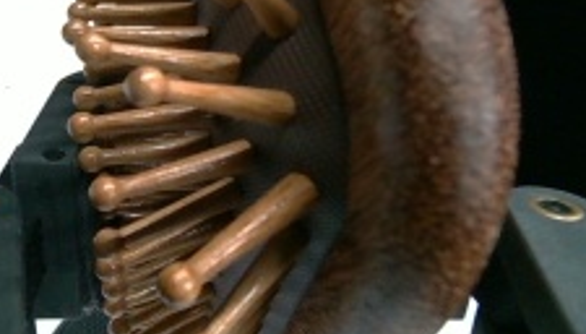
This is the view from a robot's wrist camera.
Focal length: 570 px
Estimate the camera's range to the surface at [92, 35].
Around 8 centimetres

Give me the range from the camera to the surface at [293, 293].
Around 8 centimetres

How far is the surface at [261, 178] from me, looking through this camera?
Around 8 centimetres

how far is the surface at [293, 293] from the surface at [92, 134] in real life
Around 4 centimetres

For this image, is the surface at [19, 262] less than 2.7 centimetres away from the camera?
Nope

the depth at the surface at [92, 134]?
Around 8 centimetres

